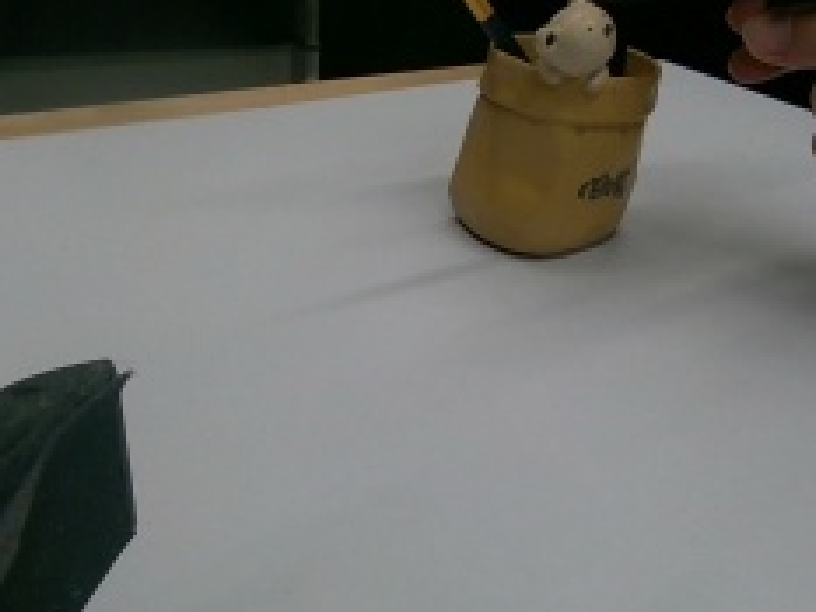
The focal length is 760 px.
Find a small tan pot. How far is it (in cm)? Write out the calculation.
Position in the image: (551, 148)
Opposite edges: (522, 254), (569, 82)
Span in the image = sqrt((569 - 522)^2 + (254 - 82)^2) = 178 px
Actual span ≈ 7.2 cm
Distance from the camera = focal length * actual span / span in the image = 760 * 7.2 / 178 = 30.7 cm
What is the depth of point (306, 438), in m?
0.223
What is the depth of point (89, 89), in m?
1.591
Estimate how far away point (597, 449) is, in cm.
23.3
